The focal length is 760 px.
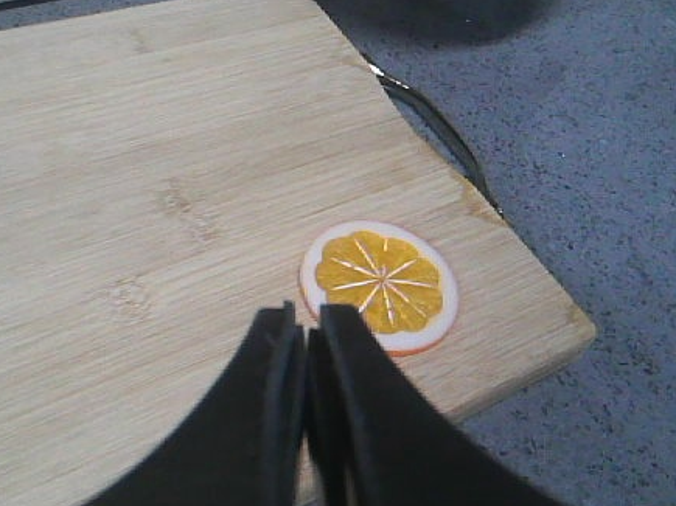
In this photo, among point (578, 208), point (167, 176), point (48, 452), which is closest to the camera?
point (48, 452)

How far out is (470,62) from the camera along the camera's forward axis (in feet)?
1.309

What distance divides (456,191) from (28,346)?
17.6cm

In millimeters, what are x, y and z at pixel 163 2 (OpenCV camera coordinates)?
(-86, -124, 365)

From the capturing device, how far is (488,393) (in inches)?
10.69

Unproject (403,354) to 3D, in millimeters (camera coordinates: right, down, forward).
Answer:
(23, 35, 272)

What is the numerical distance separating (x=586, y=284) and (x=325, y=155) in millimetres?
120

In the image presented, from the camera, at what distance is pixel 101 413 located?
0.789 ft

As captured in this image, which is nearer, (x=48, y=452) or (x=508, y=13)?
(x=48, y=452)

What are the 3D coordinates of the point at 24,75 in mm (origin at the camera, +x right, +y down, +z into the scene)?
(-136, -77, 321)

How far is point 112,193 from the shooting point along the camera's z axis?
11.49 inches

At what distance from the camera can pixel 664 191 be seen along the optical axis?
362 millimetres

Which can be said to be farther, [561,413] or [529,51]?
[529,51]

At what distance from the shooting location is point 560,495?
263 millimetres

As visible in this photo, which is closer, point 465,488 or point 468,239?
point 465,488

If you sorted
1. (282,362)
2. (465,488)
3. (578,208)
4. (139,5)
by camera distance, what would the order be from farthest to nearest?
(139,5), (578,208), (282,362), (465,488)

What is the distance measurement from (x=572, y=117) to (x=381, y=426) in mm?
333

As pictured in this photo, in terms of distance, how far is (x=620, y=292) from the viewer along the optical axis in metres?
0.321

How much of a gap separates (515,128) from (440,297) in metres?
0.126

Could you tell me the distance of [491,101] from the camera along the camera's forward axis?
0.382m

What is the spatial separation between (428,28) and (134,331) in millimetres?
244

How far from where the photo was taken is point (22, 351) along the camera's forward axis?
0.247m

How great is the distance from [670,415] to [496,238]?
0.087 metres
